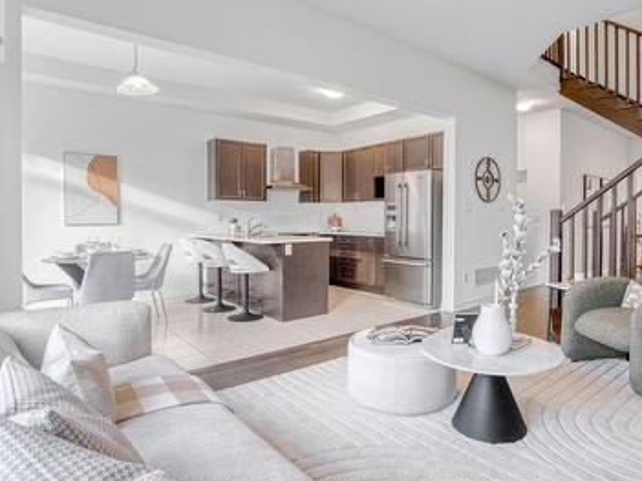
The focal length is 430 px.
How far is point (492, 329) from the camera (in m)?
2.188
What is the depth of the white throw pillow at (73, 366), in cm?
142.2
